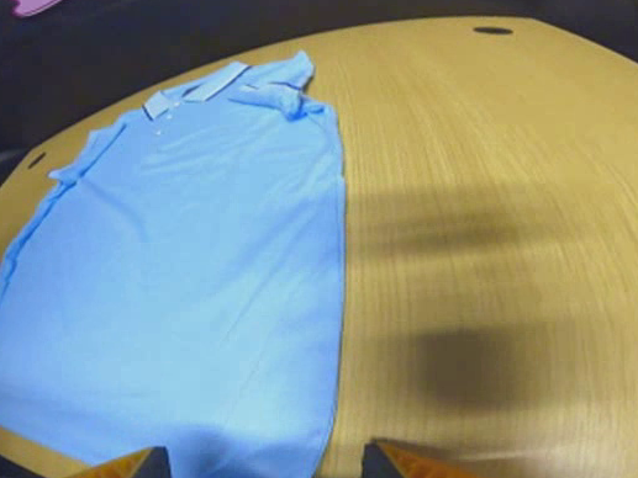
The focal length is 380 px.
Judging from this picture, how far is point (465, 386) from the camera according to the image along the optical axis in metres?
0.160

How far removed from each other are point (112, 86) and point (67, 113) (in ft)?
0.439

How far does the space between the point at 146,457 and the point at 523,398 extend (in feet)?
0.576

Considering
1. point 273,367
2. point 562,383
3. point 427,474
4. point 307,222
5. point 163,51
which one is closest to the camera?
point 427,474

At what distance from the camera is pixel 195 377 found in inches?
7.82

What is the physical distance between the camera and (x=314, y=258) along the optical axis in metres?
0.234

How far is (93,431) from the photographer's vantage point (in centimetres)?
18.4

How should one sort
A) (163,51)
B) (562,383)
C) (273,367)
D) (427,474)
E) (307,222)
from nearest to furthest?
(427,474), (562,383), (273,367), (307,222), (163,51)

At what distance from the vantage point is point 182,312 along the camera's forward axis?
23.4 cm

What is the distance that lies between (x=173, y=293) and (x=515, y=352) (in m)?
0.223

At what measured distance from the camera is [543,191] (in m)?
0.224

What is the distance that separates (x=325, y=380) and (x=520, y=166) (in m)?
0.223

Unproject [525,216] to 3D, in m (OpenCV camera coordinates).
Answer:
(0.137, -0.026, 0.216)

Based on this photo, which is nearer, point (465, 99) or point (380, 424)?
point (380, 424)

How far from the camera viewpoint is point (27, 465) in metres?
0.171

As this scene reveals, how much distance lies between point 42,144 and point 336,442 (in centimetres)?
90.1

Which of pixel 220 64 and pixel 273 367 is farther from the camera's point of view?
pixel 220 64

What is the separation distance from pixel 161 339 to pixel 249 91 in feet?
1.189

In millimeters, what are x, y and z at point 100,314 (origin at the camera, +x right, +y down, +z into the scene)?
(-173, 62, 255)

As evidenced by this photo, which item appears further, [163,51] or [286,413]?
[163,51]

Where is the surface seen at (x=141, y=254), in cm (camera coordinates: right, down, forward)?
(-14.6, 0.9, 28.6)

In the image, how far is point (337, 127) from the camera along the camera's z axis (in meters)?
0.325

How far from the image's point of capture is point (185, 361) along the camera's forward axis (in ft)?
0.682
